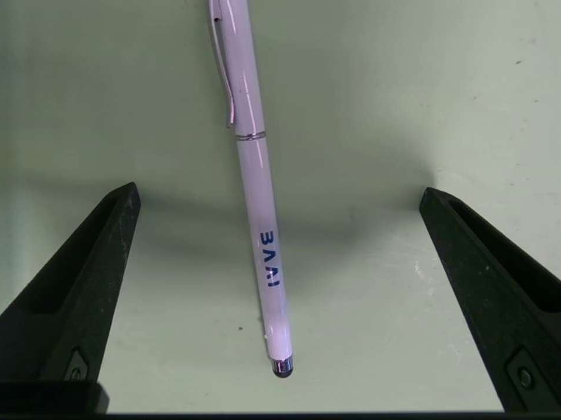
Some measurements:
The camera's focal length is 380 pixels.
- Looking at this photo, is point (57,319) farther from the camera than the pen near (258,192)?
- No.
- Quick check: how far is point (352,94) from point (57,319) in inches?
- Around 3.8 in.
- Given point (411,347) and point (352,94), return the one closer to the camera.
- Point (352,94).
